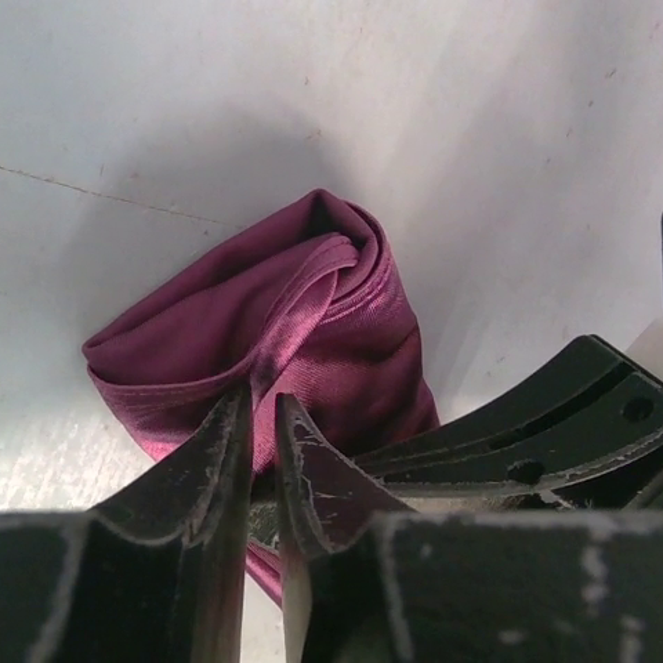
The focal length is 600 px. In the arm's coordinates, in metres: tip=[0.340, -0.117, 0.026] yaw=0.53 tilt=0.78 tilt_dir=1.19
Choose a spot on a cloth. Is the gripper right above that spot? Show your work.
Cloth: pixel (283, 314)
Where the gripper would land: (216, 376)
Offset right in the image ≈ 0.008 m
Offset up in the image ≈ 0.023 m
Image right, in the arm's axes = (cos(yaw), sin(yaw)) = (cos(0.53), sin(0.53)) = (0.863, 0.506)
Image up, in the arm's axes = (-sin(yaw), cos(yaw)) = (-0.506, 0.863)
Move = offset right · image right + offset up · image up = 0.008 · (0.863, 0.506) + 0.023 · (-0.506, 0.863) = (-0.005, 0.024) m
New position = tip + move = (0.340, -0.117) + (-0.005, 0.024) = (0.335, -0.093) m
Length of the move = √((-0.005)² + 0.024²) = 0.025 m
Lined up (within 0.02 m)? 0.025 ≥ 0.02, so no
